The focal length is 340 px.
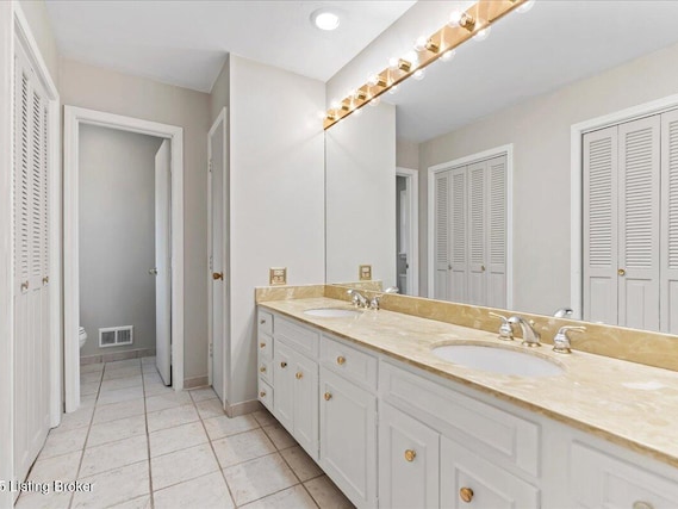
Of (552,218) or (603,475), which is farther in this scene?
(552,218)

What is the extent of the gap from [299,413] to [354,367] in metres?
0.61

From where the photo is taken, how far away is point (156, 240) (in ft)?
10.4

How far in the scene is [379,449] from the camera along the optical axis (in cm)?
122

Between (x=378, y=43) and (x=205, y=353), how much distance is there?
264 centimetres

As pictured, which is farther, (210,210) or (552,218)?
(210,210)

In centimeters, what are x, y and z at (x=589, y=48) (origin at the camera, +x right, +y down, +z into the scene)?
(83, -68, 112)

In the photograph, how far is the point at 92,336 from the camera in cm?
335

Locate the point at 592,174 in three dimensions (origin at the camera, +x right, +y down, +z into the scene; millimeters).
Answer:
(839, -263, 1123)

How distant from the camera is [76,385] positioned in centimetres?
239

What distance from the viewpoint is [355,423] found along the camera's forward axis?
134 cm

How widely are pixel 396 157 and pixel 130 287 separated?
122 inches

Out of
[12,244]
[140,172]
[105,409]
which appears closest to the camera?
[12,244]

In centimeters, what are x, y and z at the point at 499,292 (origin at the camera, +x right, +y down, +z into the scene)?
(67, 16, 142)

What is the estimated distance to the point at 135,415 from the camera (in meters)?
2.31

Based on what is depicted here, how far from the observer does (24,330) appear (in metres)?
1.61

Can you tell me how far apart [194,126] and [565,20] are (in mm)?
2594

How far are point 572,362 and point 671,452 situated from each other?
0.48 metres

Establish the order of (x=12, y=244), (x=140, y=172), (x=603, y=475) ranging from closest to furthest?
1. (x=603, y=475)
2. (x=12, y=244)
3. (x=140, y=172)

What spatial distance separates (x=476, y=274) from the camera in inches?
59.9

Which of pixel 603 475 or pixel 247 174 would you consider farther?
pixel 247 174

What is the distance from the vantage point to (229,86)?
2.31m

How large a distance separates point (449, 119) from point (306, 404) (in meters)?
1.55
